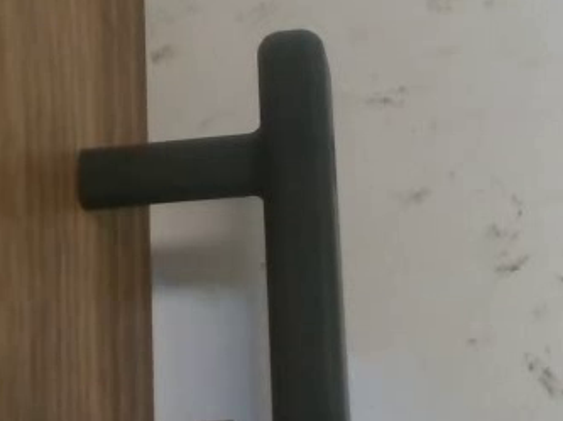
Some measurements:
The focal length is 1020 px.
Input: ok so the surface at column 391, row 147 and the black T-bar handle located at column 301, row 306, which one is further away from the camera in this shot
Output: surface at column 391, row 147
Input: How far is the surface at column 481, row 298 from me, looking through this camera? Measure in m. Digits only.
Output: 0.267
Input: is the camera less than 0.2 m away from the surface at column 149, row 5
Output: no
